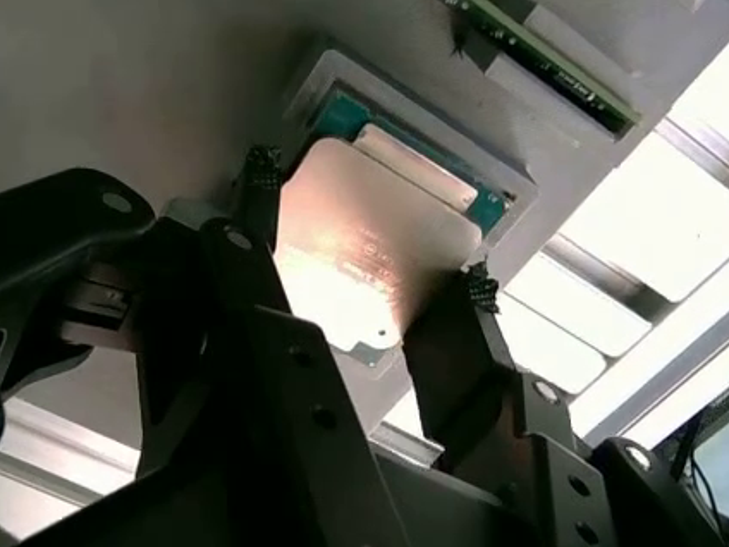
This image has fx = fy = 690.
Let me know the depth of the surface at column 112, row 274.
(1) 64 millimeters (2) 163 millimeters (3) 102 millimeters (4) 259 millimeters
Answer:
3
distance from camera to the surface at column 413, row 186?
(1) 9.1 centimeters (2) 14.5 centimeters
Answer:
2
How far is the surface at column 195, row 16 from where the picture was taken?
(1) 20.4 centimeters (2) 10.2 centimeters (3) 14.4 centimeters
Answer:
3
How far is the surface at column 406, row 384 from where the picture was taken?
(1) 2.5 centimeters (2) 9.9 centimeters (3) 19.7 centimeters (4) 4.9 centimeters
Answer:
3
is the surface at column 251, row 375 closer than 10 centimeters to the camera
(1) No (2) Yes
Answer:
2
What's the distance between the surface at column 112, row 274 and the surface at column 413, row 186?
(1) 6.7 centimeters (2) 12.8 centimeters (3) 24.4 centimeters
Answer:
1
